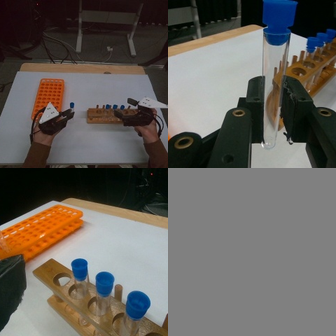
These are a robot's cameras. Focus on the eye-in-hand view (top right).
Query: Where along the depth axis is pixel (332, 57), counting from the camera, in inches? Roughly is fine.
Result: Approximately 11 in.
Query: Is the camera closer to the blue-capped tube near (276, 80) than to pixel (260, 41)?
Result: Yep
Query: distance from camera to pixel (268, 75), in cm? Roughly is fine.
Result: Roughly 8 cm.
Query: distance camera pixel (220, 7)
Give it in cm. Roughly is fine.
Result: Looks like 232 cm.
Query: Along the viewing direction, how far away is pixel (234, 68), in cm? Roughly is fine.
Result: Looks like 37 cm.
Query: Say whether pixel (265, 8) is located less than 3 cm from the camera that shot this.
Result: Nope
